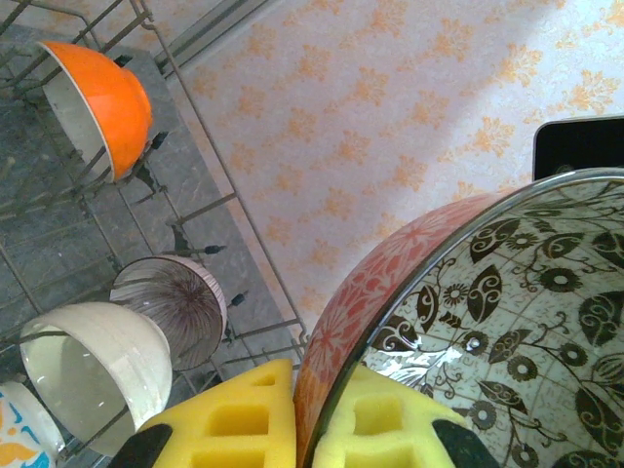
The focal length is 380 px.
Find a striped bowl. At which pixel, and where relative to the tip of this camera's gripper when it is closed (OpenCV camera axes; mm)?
(170, 302), offset (-138, 33, 288)

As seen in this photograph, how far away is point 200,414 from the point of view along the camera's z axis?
6.5 centimetres

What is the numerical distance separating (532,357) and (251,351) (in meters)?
0.469

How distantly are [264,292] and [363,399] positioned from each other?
0.585 m

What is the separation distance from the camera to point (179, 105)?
669 millimetres

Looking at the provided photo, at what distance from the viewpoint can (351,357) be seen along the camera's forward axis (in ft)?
0.202

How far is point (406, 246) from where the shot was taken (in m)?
0.076

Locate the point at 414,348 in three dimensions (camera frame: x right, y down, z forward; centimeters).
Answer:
(3.7, 3.9, 13.0)

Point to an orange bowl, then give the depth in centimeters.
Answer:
(103, 102), 28.8 centimeters

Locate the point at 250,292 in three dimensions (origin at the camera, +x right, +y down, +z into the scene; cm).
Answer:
(-9.1, 9.1, 61.1)

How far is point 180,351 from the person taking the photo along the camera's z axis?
1.163ft

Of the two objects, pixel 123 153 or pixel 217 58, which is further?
pixel 217 58

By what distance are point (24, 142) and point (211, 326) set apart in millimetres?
264

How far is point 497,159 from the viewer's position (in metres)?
0.537

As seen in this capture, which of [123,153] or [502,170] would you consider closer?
[123,153]

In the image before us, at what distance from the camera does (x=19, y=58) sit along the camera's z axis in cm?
40.8

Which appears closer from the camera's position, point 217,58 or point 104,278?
point 104,278

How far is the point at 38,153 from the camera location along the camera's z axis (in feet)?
1.277

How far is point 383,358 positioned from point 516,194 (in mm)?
74
